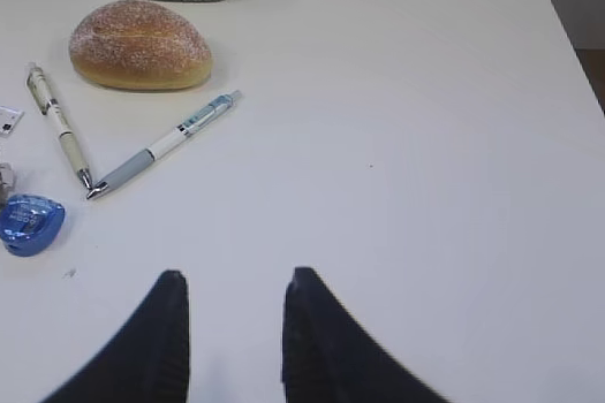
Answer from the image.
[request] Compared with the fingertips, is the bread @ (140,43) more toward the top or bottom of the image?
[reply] top
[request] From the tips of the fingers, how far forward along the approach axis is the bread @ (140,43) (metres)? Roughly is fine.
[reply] 0.32
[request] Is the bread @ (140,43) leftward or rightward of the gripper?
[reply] left
